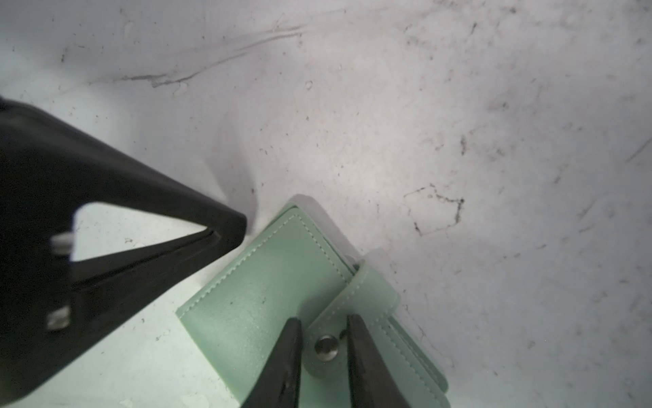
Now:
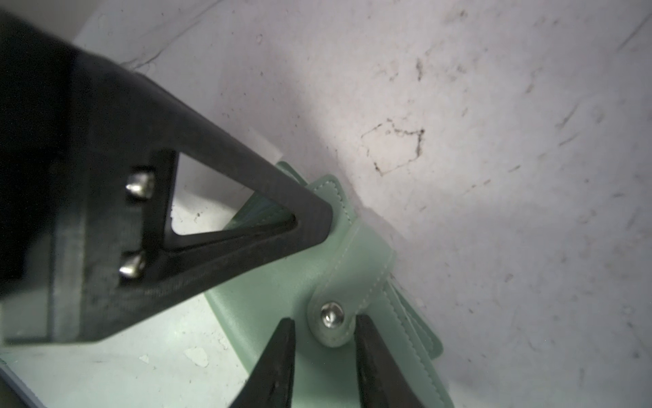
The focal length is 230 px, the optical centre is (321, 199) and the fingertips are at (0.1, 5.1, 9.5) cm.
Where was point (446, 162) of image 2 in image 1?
[481, 232]
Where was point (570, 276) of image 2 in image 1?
[583, 348]
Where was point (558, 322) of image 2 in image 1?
[571, 389]
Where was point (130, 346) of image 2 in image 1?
[109, 388]
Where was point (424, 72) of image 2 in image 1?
[467, 148]
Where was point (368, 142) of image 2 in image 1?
[411, 202]
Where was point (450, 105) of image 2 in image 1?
[489, 182]
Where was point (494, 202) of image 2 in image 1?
[522, 274]
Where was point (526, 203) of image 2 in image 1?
[549, 278]
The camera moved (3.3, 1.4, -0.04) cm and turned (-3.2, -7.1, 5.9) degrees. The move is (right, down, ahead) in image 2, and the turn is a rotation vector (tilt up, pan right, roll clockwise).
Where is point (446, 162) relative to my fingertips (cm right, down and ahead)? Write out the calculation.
In image 1: (481, 232)
Lens distortion: small
With the camera's turn undone = (481, 232) rotated by (3.2, 7.1, -5.9) degrees = (529, 202)
Disparity in x = 529 − 446 = 83 px
Pixels from centre = 529 − 321 = 208 px
Depth = (focal length × move right − pixels from centre × move ahead) / disparity = (230 × 3.3 − 208 × (-0.04)) / 83 = (759 − (-8.32)) / 83 = 767.32 / 83 = 9.2 cm
Right of the camera = (x − centre x) × depth / focal length = (446 − 321) × 9.2 / 230 = 5.0 cm
Down from the camera = (y − centre y) × depth / focal length = (162 − 199) × 9.2 / 230 = -1.5 cm
Offset = (right, down, depth) − fingertips = (5.0, -1.5, 9.2) − (0.1, 5.1, 9.5) = (4.9, -6.6, -0.3) cm
Between the fingers? no
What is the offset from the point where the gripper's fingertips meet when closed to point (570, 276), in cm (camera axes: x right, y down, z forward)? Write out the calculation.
In image 1: (583, 348)
Lens distortion: small
With the camera's turn undone = (583, 348) rotated by (3.2, 7.1, -5.9) degrees = (665, 322)
Disparity in x = 665 − 570 = 95 px
Pixels from centre = 665 − 321 = 344 px
Depth = (focal length × move right − pixels from centre × move ahead) / disparity = (230 × 3.3 − 344 × (-0.04)) / 95 = (759 − (-13.76)) / 95 = 772.76 / 95 = 8.1 cm
Right of the camera ≈ 8.9 cm
Down from the camera ≈ 2.6 cm
Offset = (right, down, depth) − fingertips = (8.9, 2.6, 8.1) − (0.1, 5.1, 9.5) = (8.8, -2.5, -1.4) cm
Between the fingers? no
